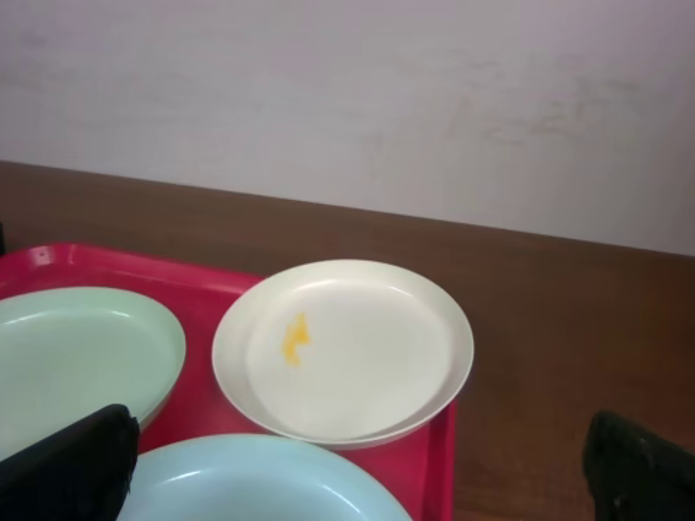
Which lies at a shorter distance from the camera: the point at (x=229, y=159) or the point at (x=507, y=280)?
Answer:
point at (x=507, y=280)
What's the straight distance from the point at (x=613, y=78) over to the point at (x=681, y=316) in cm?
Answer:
26.8
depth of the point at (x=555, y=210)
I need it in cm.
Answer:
59.4
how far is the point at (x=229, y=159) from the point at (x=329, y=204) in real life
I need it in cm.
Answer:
14.8
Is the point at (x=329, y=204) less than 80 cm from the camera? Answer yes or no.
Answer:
Yes.
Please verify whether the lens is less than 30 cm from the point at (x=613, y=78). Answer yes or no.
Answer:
No.
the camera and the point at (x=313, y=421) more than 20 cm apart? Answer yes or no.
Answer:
Yes.
